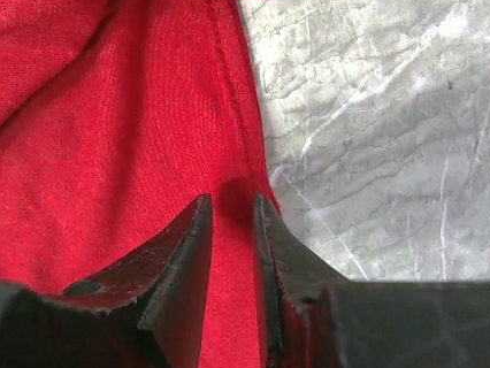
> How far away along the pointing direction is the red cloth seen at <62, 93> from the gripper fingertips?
~3.5 centimeters
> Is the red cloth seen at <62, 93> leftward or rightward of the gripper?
left
